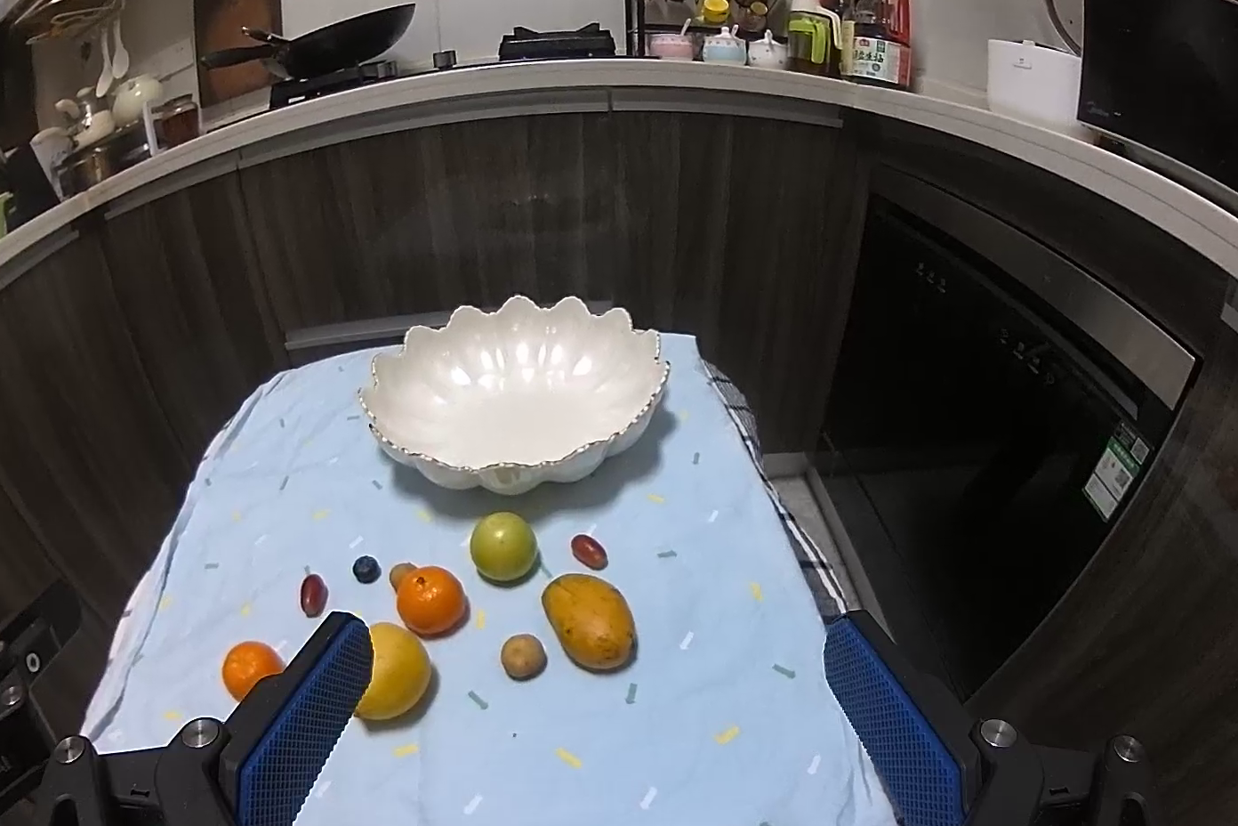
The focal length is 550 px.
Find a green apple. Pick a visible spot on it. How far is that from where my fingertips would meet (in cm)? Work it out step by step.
Where the fingertips would meet: pixel (602, 606), depth ≈ 12.9 cm
Green apple: pixel (502, 542), depth ≈ 37.1 cm
Forward = object depth - fingertip depth = 37.1 - 12.9 = 24.2 cm
Right of the fingertips ≈ -6.6 cm
Down from the fingertips ≈ 2.3 cm
Straight-line distance = sqrt(forward^2 + right^2 + down^2) = sqrt(24.2^2 + (-6.6)^2 + 2.3^2) = 25.2 cm
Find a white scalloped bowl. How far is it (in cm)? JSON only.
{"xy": [512, 398], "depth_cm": 56.7}
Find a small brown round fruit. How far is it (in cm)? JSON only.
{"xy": [523, 655], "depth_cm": 32.0}
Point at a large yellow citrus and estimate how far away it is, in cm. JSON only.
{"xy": [399, 683], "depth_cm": 28.4}
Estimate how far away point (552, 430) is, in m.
0.523
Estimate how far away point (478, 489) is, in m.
0.469
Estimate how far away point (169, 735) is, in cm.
26.2
